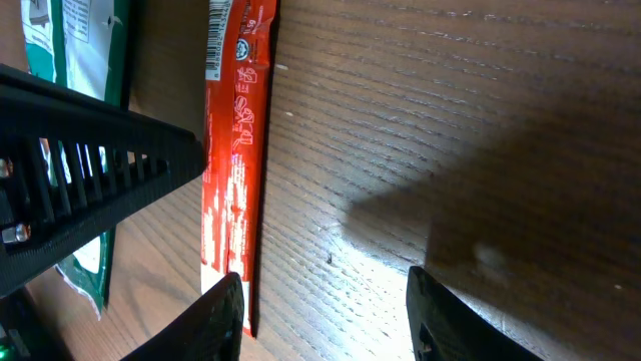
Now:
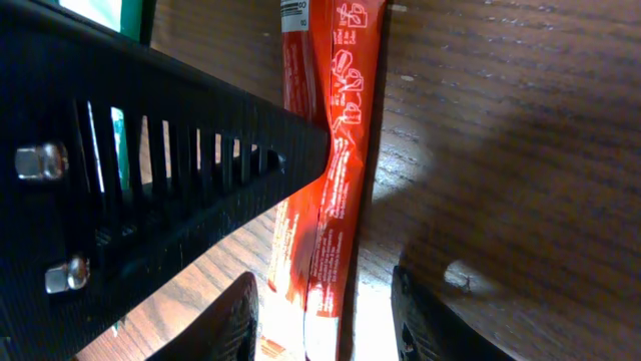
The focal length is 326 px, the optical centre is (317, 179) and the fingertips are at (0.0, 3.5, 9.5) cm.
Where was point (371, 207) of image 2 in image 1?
[268, 201]
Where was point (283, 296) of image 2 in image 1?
[211, 266]
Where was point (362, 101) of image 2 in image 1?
[253, 129]
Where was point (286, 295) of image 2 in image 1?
[213, 266]
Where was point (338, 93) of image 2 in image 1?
[237, 123]
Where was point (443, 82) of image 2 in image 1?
[309, 117]
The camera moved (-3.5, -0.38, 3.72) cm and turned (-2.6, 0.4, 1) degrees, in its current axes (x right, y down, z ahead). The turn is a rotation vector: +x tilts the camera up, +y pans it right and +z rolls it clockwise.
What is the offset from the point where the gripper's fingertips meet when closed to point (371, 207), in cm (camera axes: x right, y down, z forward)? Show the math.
In image 1: (268, 201)
Lens distortion: small
With the camera's turn undone = (268, 201) rotated by (2.6, -0.4, -1) degrees = (266, 187)
Parallax in x = 266 - 371 = -105 px
Pixels from centre = 266 - 317 = -51 px
Depth = (focal length · move right - pixels from centre · move ahead) / parallax = (326 · (-3.5) - (-51) · 3.72) / (-105) = (-1141 - (-189.72)) / (-105) = -951.28 / (-105) = 9.1 cm
Right of the camera = (x - centre x) · depth / focal length = (371 - 317) · 9.1 / 326 = 1.5 cm
Down from the camera = (y - centre y) · depth / focal length = (207 - 179) · 9.1 / 326 = 0.8 cm
Offset = (right, down, depth) - fingertips = (1.5, 0.8, 9.1) - (0.0, 3.5, 9.5) = (1.5, -2.7, -0.4) cm
Would closing now pinch that exact spot? no
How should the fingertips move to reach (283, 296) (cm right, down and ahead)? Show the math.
In image 1: (211, 266)
Lens distortion: small
With the camera's turn undone = (211, 266) rotated by (2.6, -0.4, -1) degrees = (211, 252)
Parallax in x = 211 - 283 = -72 px
Pixels from centre = 211 - 317 = -106 px
Depth = (focal length · move right - pixels from centre · move ahead) / parallax = (326 · (-3.5) - (-106) · 3.72) / (-72) = (-1141 - (-394.32)) / (-72) = -746.68 / (-72) = 10.4 cm
Right of the camera = (x - centre x) · depth / focal length = (283 - 317) · 10.4 / 326 = -1.1 cm
Down from the camera = (y - centre y) · depth / focal length = (296 - 179) · 10.4 / 326 = 3.7 cm
Offset = (right, down, depth) - fingertips = (-1.1, 3.7, 10.4) - (0.0, 3.5, 9.5) = (-1.1, 0.2, 0.9) cm
Would closing now pinch that exact spot? maybe
